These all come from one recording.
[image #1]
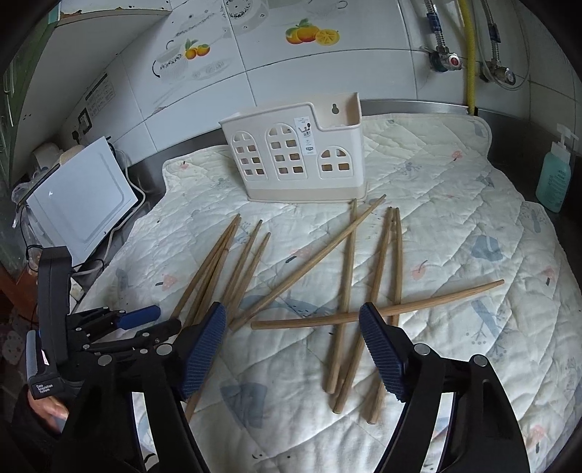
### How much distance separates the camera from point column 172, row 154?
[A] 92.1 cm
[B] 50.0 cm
B

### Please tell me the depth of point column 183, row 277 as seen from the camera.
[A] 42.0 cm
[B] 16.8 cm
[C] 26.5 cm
C

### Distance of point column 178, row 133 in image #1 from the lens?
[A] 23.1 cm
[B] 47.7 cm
B

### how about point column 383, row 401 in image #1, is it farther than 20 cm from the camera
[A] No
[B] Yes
A

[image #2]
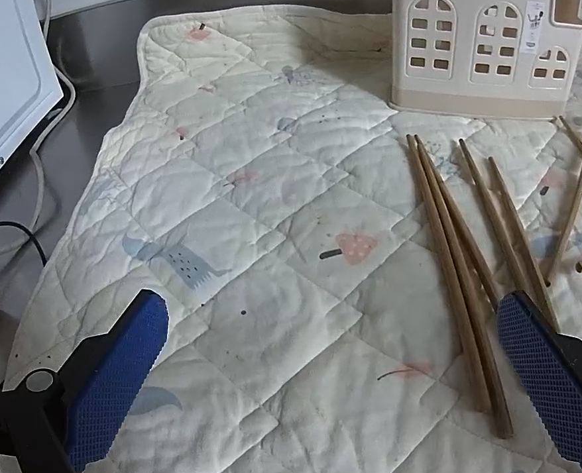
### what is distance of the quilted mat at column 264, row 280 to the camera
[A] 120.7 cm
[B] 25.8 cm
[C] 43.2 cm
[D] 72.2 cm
B

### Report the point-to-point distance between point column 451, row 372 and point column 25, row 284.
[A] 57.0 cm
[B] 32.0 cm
B

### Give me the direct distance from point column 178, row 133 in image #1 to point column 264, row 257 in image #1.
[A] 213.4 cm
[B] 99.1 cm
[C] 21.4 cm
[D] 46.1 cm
D

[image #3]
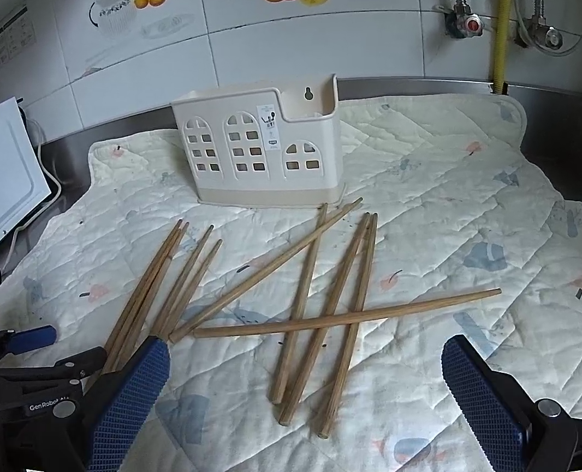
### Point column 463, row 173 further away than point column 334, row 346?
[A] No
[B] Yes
B

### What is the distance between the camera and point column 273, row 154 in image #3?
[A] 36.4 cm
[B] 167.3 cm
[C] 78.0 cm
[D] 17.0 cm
A

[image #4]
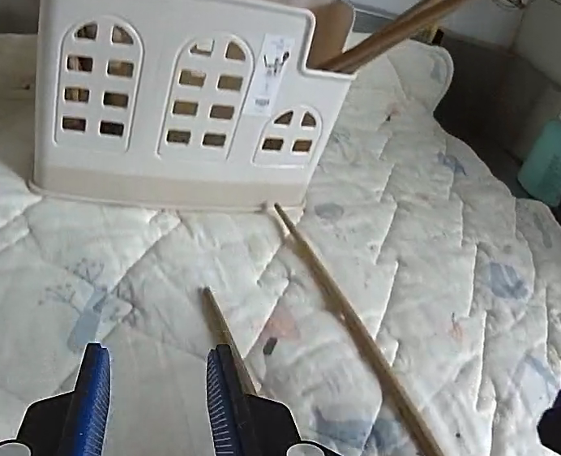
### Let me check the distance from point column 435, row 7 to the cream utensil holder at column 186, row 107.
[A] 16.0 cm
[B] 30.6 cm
A

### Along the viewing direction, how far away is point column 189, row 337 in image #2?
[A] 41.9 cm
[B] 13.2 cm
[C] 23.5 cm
C

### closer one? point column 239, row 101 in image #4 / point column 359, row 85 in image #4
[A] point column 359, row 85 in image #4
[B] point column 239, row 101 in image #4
B

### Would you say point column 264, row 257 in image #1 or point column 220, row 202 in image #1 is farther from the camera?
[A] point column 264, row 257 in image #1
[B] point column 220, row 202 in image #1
B

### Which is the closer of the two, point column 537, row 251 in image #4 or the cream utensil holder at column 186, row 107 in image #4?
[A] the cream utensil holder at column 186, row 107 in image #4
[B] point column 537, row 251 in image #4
A

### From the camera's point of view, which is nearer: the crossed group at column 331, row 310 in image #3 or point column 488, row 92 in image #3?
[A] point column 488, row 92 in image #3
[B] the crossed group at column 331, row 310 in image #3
B

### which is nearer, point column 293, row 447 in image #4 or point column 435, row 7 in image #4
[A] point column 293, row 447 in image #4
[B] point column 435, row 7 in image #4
A

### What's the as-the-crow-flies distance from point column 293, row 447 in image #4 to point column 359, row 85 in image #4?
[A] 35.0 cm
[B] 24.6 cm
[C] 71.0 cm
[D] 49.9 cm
D

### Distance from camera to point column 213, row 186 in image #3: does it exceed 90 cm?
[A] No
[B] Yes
A

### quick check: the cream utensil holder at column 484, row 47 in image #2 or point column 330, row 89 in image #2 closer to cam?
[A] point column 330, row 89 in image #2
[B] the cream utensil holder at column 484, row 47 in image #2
B

